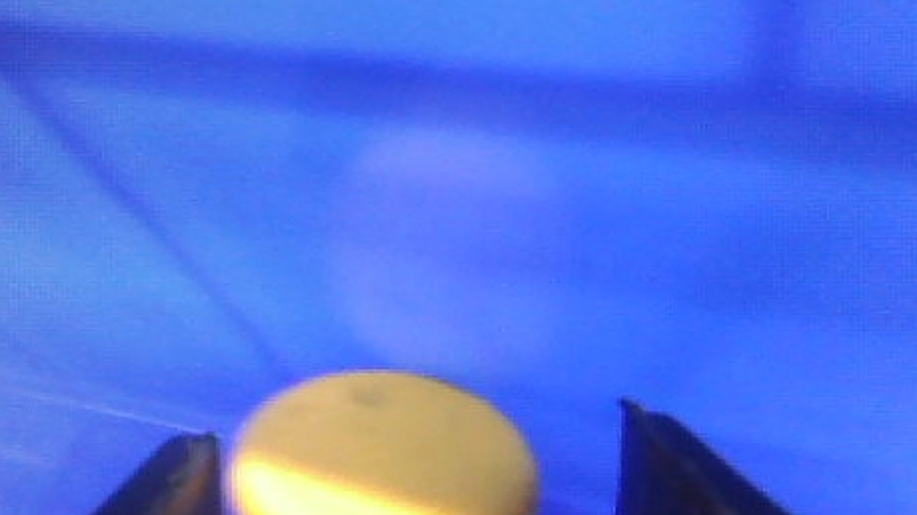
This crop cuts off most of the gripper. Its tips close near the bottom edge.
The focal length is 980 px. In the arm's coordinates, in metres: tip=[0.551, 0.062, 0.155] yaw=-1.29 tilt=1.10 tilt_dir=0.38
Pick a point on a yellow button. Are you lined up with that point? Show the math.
Yellow button: pixel (386, 478)
Spot straight below the gripper: (421, 502)
Offset right in the picture ≈ -0.004 m
Offset up in the picture ≈ 0.003 m
Picture right, in the arm's axes = (cos(yaw), sin(yaw)) = (cos(-1.29), sin(-1.29)) = (0.277, -0.961)
Picture up, in the arm's axes = (-sin(yaw), cos(yaw)) = (0.961, 0.277)
Move = offset right * picture right + offset up * picture up = -0.004 * (0.277, -0.961) + 0.003 * (0.961, 0.277) = (0.002, 0.005) m
New position = tip + move = (0.551, 0.062) + (0.002, 0.005) = (0.553, 0.067) m
Length of the move = sqrt(0.002^2 + 0.005^2) = 0.005 m
Lined up (within 0.02 m)? 0.005 < 0.02, so yes
